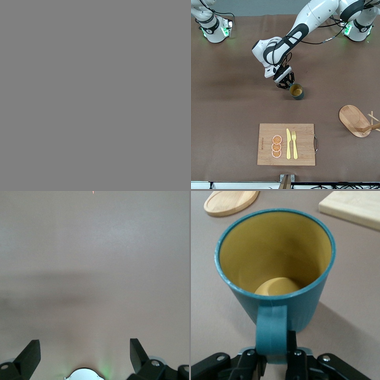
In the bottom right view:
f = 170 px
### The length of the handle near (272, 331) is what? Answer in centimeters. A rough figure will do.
3 centimeters

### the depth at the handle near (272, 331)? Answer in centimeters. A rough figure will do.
9 centimeters

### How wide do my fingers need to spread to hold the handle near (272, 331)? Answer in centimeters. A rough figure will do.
2 centimeters

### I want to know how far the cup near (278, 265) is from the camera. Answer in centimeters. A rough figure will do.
18 centimeters

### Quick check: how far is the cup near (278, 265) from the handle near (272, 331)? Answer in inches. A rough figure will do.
4 inches

